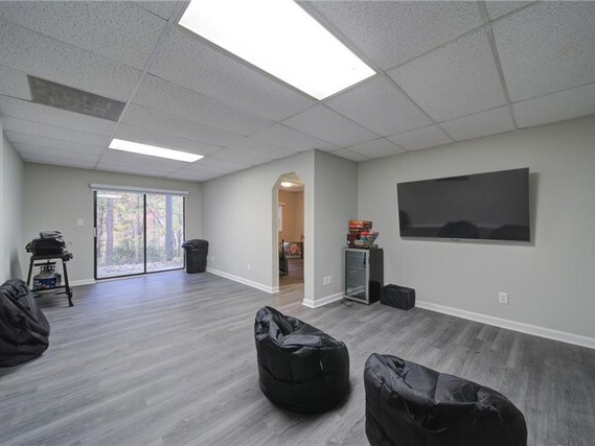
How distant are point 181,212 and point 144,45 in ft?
18.5

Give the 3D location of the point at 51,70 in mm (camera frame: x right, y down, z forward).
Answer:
(-1784, -1113, 1844)

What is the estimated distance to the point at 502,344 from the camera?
8.30 feet

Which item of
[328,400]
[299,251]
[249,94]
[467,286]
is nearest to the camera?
[328,400]

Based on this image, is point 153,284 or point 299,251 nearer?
point 153,284

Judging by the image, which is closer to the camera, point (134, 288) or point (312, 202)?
point (312, 202)

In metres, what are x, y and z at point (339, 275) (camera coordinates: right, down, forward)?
(0.74, 0.91, 4.20)

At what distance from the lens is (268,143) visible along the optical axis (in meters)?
3.47

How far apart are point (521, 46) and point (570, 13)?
9.8 inches

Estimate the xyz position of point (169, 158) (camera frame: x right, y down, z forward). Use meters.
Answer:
(-2.22, -1.14, 4.36)

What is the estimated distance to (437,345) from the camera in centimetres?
254

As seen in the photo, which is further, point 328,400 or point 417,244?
point 417,244

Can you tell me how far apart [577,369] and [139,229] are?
7.59 m

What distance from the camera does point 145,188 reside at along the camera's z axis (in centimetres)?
594

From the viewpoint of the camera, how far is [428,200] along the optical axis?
3.48 meters

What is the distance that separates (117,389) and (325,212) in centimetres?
309

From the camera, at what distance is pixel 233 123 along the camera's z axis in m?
2.78

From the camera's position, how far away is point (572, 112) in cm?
233

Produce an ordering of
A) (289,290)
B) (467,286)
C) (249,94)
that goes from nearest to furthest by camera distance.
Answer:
(249,94) < (467,286) < (289,290)

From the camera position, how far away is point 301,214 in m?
9.66

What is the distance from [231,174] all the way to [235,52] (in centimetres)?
414

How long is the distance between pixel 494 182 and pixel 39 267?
25.0ft

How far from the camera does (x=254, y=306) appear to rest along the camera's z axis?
3.83 meters
